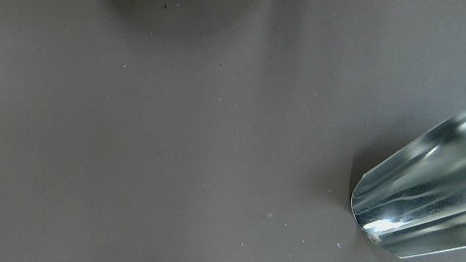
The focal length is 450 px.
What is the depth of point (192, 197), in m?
0.36
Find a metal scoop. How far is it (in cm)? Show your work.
Location: (438, 185)
Endpoints: (422, 135), (443, 251)
Span in pixels = sqrt((443 - 422)^2 + (251 - 135)^2) = 118 px
Actual span ≈ 8.9 cm
Depth = focal length * actual span / span in pixels = 450 * 8.9 / 118 = 33.9 cm
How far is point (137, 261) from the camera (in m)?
0.36
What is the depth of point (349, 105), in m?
0.35
